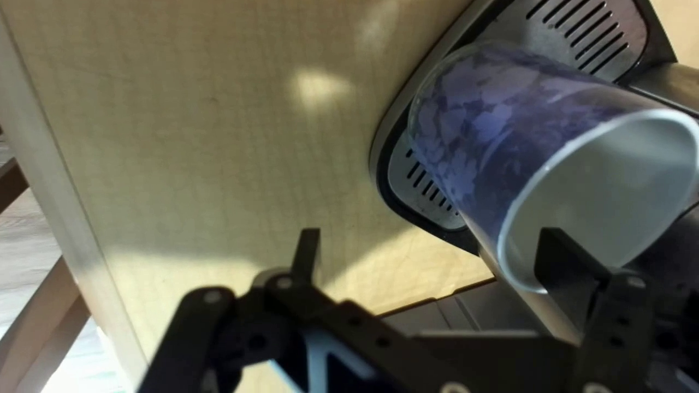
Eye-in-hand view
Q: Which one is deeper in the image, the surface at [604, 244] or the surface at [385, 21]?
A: surface at [385, 21]
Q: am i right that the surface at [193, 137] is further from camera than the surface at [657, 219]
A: Yep
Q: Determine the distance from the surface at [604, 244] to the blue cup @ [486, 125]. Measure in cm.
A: 7.3
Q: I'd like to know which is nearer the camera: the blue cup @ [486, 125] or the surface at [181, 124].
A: blue cup @ [486, 125]
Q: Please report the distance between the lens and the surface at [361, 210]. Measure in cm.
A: 25.9
